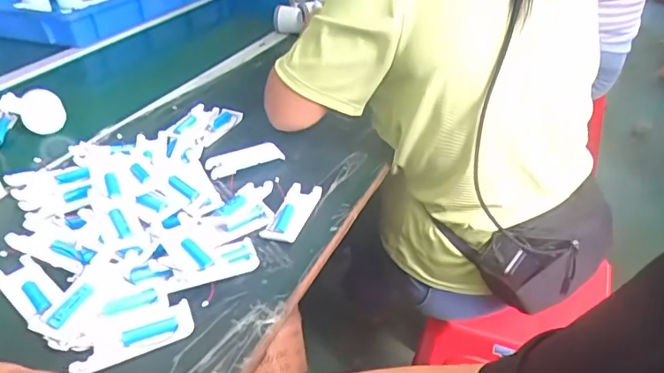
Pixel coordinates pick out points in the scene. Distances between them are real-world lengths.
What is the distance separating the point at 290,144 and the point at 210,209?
0.242m

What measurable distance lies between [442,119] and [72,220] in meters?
0.442

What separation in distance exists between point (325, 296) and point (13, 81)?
34.79 inches

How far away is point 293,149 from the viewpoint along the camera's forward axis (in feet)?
2.760

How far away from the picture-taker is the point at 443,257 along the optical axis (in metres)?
0.748

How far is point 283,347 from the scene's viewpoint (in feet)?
4.068

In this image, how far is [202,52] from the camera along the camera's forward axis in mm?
1531

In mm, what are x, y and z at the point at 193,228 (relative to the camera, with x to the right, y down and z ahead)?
(-157, 48, 603)

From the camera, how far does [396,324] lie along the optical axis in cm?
136.2

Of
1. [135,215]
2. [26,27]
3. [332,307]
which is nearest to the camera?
[135,215]

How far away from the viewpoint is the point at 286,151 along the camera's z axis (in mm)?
860

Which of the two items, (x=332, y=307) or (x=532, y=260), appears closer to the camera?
(x=532, y=260)

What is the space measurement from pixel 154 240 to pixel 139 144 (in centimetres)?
22.5

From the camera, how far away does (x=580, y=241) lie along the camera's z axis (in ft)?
2.267

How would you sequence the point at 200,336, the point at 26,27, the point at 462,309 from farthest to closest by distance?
1. the point at 26,27
2. the point at 462,309
3. the point at 200,336

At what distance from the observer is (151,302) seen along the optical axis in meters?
0.527

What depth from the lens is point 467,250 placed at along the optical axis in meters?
0.726

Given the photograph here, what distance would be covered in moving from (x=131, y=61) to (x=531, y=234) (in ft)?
3.435

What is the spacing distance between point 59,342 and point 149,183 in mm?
196

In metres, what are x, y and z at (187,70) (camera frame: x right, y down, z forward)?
(-0.400, -0.324, 1.459)

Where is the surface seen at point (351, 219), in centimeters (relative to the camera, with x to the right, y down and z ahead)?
(2.5, 4.0, 62.9)

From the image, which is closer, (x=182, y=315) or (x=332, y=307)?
(x=182, y=315)

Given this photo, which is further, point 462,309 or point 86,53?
point 86,53
